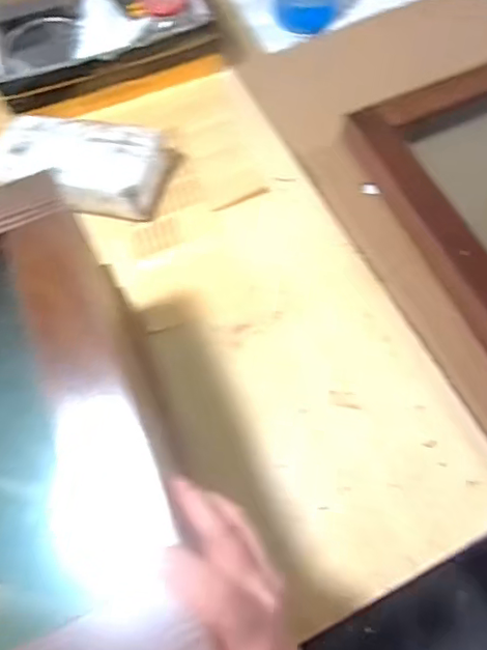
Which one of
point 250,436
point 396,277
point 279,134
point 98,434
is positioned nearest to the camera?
point 98,434

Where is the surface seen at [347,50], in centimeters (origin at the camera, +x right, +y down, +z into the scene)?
(15.9, -41.7, 84.5)

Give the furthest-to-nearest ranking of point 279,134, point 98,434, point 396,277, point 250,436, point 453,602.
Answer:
1. point 453,602
2. point 279,134
3. point 396,277
4. point 250,436
5. point 98,434

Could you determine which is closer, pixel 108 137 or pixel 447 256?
pixel 447 256

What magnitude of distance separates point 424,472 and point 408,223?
0.266 metres

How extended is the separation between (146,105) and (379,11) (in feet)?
1.329

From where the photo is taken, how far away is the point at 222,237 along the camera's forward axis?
2.327 ft

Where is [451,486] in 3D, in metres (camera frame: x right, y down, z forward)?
(0.190, 0.144, 0.552)

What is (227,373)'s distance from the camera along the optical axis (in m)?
0.630

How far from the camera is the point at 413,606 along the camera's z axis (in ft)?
4.206

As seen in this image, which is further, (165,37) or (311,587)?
(165,37)

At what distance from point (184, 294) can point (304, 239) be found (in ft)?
0.496

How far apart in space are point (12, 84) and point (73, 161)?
0.149m

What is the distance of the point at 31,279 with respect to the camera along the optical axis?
0.416 meters

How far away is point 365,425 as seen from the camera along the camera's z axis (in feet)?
1.932

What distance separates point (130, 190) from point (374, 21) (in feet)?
1.645

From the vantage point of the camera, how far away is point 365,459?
57.6cm

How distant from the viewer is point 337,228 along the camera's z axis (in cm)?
68.2

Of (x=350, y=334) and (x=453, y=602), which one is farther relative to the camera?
(x=453, y=602)

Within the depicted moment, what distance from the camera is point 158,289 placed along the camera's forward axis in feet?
2.221

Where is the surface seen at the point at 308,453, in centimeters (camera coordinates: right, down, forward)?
(6.4, 12.0, 58.7)

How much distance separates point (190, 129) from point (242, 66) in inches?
5.54

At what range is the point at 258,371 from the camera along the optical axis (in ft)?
2.062
